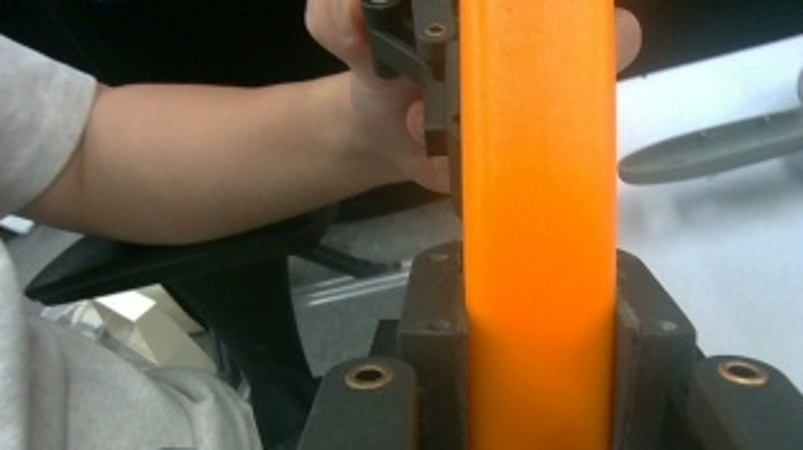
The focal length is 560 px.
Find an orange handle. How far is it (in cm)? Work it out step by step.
Location: (535, 246)
Edge pixels: (464, 296), (615, 296)
Size in pixels = 615 - 464 = 151 px
Physical size: about 2.2 cm
Depth = focal length * physical size / size in pixels = 560 * 2.2 / 151 = 8.2 cm
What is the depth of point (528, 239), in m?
0.079
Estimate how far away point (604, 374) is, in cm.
8.4
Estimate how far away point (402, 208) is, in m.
1.526
